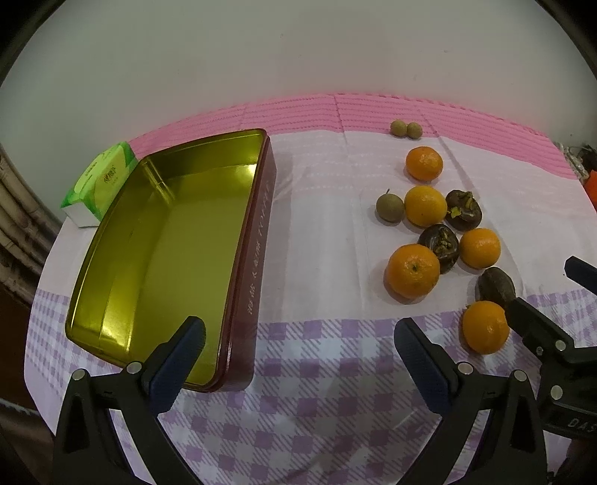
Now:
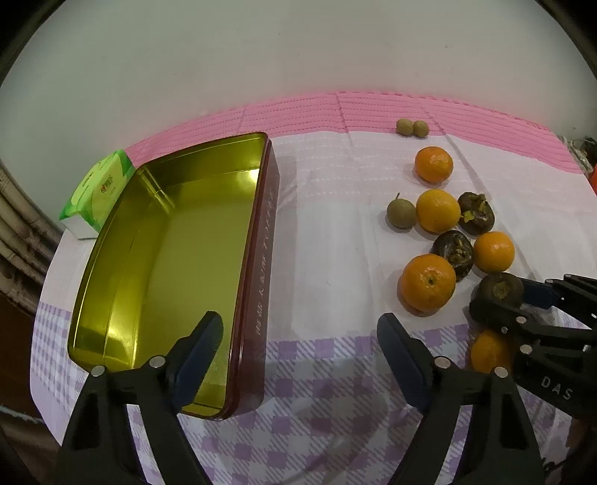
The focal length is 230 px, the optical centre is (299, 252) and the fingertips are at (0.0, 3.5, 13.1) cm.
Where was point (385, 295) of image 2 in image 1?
[373, 283]
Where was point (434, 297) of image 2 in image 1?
[418, 284]
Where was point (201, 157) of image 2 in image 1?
[202, 151]
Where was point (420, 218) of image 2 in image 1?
[408, 211]
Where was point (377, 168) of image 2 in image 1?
[370, 165]
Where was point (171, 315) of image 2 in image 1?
[166, 301]
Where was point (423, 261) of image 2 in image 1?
[408, 250]
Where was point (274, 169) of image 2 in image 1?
[272, 164]
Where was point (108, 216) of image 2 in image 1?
[110, 206]
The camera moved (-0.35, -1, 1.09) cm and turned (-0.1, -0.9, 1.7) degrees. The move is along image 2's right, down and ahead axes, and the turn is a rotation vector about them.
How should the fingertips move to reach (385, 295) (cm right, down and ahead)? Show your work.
Match in image 1: (373, 283)
Lens distortion: too large to triangulate
Estimated depth ≈ 15.5 cm
Right of the camera ≈ 6.2 cm
Down from the camera ≈ 3.1 cm
From the fingertips = (right, down, depth) - fingertips = (6.2, 3.1, 15.5) - (0.0, 3.5, 13.1) = (6.2, -0.4, 2.4) cm
Is that point where the fingertips would close? no
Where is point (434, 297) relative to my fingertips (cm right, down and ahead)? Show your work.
Match in image 1: (418, 284)
Lens distortion: too large to triangulate
Estimated depth ≈ 12.7 cm
Right of the camera ≈ 8.6 cm
Down from the camera ≈ 2.9 cm
From the fingertips = (right, down, depth) - fingertips = (8.6, 2.9, 12.7) - (0.0, 3.5, 13.1) = (8.6, -0.6, -0.4) cm
Is that point where the fingertips would close? no
